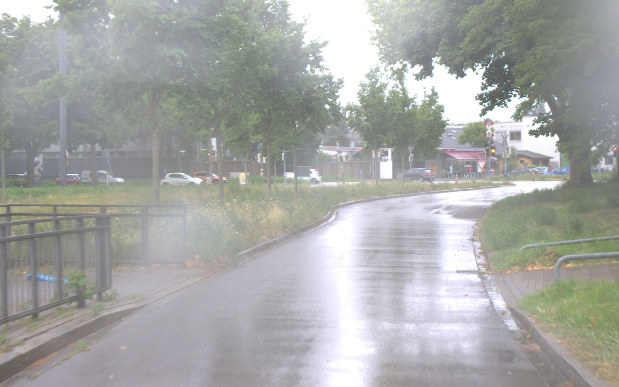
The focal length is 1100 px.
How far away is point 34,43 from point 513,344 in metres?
70.2

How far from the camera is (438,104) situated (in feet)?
240

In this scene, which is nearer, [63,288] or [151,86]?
[63,288]

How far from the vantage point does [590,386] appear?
25.2 ft

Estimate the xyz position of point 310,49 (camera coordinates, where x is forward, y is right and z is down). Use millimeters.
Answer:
(33019, 89, -4149)

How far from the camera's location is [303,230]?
982 inches

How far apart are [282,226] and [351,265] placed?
551 cm

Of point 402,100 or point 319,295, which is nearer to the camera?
point 319,295

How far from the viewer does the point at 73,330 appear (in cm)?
991

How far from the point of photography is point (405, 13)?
4047cm

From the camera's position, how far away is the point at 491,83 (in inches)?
1607

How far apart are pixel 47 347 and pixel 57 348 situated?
0.19m

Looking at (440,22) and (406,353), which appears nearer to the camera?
(406,353)

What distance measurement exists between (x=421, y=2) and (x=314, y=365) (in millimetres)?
34190

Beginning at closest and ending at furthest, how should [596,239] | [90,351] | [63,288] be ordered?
1. [90,351]
2. [63,288]
3. [596,239]

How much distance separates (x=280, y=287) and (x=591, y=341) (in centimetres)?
604

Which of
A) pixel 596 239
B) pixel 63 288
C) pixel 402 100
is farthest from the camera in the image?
pixel 402 100

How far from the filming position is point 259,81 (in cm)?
2717

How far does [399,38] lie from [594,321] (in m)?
35.7

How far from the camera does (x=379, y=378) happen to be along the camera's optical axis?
8266 mm

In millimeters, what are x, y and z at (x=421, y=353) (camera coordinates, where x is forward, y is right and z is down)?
(9464, 980, 1397)

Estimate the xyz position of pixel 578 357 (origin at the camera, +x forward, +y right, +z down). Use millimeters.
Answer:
(8642, 2119, 1301)

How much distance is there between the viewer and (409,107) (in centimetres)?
5917
